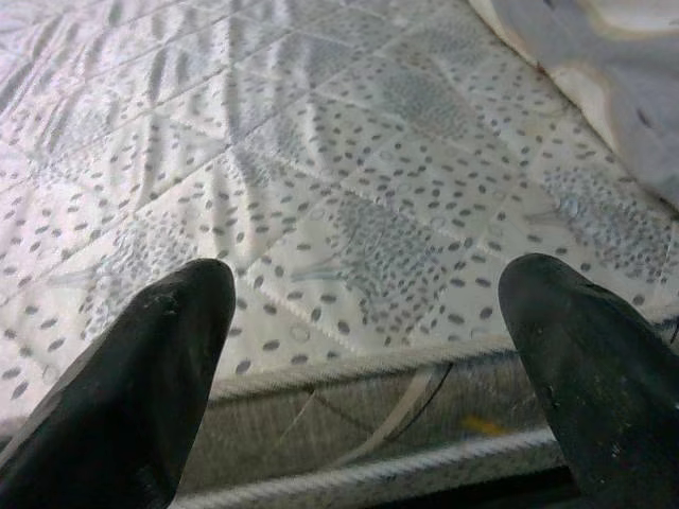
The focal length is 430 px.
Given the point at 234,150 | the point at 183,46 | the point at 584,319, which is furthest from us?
the point at 183,46

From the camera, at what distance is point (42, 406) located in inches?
2.30

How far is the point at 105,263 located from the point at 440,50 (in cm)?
37.5

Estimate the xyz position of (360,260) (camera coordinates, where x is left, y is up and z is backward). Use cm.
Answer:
(-1.1, -0.4, -26.0)

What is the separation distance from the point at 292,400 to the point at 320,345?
0.101 ft

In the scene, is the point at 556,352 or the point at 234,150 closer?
the point at 556,352

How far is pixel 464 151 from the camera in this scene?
33.0 centimetres

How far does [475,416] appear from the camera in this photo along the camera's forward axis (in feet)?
0.766

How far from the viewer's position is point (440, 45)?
451 millimetres

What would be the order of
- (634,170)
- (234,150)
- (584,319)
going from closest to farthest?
(584,319) → (634,170) → (234,150)

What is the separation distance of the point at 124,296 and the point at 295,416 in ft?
0.402

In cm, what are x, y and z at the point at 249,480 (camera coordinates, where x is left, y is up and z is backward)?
(4.9, -12.1, -23.0)

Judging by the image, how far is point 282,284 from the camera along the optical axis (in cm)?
25.1

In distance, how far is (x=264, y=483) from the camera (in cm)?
23.3

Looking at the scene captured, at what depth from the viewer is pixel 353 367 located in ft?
0.716

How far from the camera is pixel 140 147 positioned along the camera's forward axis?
1.132 feet

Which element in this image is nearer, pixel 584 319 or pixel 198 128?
pixel 584 319

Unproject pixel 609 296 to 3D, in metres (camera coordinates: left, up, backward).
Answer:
(-0.047, -0.007, -0.075)

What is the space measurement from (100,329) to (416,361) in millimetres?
173

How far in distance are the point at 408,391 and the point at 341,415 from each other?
37 millimetres

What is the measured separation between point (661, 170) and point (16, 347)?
0.391 meters

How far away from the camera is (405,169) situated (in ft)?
1.033

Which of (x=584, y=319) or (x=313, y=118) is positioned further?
(x=313, y=118)
